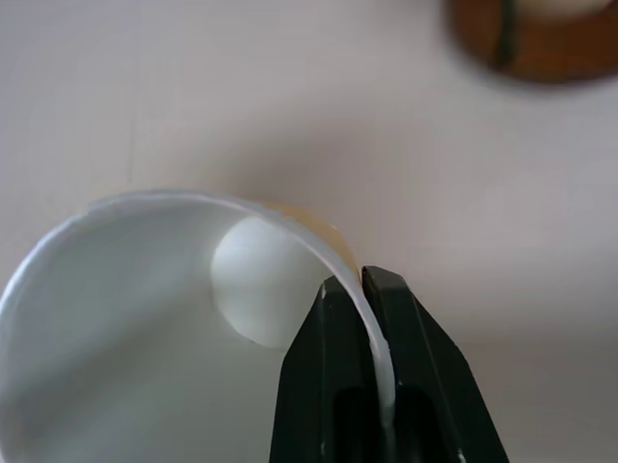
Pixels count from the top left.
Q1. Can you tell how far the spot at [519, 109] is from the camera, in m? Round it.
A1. 0.17m

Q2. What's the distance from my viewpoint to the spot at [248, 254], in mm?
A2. 136mm

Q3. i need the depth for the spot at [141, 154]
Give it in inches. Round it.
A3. 10in

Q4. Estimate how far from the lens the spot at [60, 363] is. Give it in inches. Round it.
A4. 3in

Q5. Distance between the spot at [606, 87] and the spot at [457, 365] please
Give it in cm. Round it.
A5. 17cm

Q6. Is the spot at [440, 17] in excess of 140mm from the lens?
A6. yep

